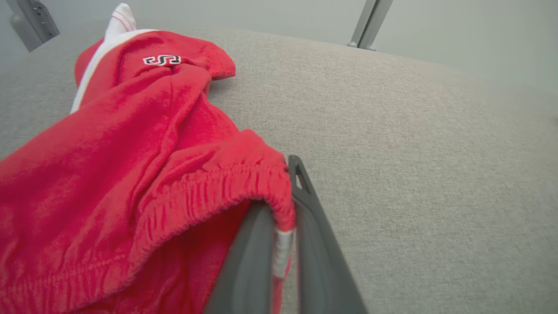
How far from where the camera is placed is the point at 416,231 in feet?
0.521

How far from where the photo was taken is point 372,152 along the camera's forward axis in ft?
0.651

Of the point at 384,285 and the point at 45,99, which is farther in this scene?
the point at 45,99

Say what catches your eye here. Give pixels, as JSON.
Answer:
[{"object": "gathered elastic waistband", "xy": [209, 192]}]

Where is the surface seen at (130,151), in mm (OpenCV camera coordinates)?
(-85, 1, 119)

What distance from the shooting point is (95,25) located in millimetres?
313

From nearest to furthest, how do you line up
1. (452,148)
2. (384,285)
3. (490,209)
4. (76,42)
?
(384,285) < (490,209) < (452,148) < (76,42)

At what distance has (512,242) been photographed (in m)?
0.167

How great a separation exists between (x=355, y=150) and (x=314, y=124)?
4.6cm

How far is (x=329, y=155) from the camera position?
0.188 m

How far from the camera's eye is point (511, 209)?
18.6cm

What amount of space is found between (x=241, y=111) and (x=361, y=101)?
139 mm

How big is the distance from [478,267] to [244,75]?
27.2 cm

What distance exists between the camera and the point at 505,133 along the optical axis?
0.261m

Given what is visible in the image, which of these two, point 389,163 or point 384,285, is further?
point 389,163

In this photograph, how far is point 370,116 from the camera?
23.1 centimetres

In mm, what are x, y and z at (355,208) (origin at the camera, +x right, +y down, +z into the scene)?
(59, 45, 162)

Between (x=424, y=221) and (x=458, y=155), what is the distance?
0.102m
